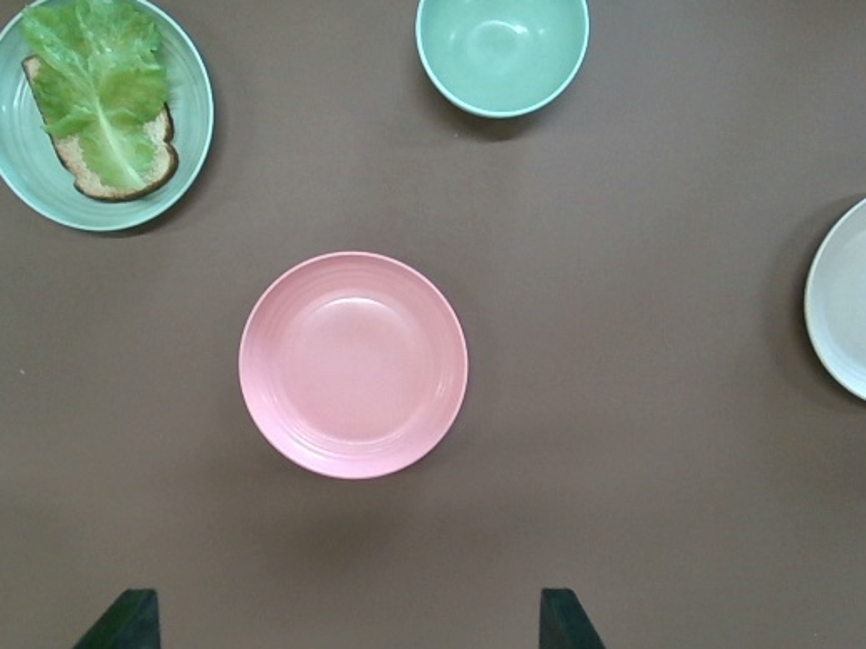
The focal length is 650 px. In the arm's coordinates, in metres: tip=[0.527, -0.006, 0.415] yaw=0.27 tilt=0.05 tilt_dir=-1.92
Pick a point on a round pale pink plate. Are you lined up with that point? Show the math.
Round pale pink plate: at (351, 352)
Spot straight below the gripper: (395, 367)
Offset right in the image ≈ -0.040 m
Offset up in the image ≈ 0.014 m
Image right, in the arm's axes = (cos(yaw), sin(yaw)) = (cos(0.27), sin(0.27)) = (0.964, 0.267)
Image up, in the arm's axes = (-sin(yaw), cos(yaw)) = (-0.267, 0.964)
Move = offset right · image right + offset up · image up = -0.040 · (0.964, 0.267) + 0.014 · (-0.267, 0.964) = (-0.042, 0.003) m
New position = tip + move = (0.527, -0.006) + (-0.042, 0.003) = (0.485, -0.003) m
Distance to move = √((-0.042)² + 0.003²) = 0.042 m
Lined up (within 0.02 m)? 0.042 ≥ 0.02, so no
